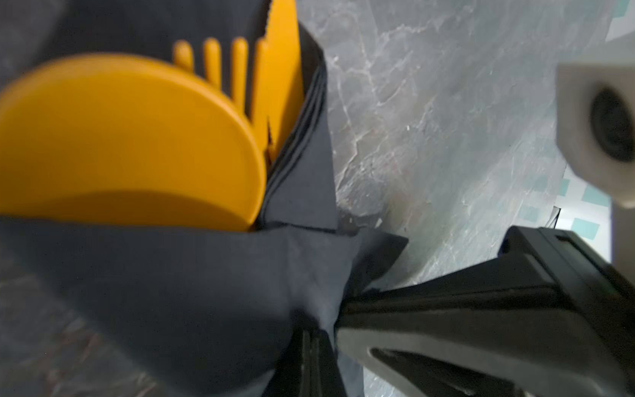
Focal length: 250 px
Work out how far the knife @ (x=283, y=40) is from the fork tines @ (x=240, y=66). 13 mm
Tell me the distance from the viewpoint to the fork tines @ (x=240, y=66). 58 mm
Please tell me the depth of the knife @ (x=283, y=40) as seen from the camera. 62 mm
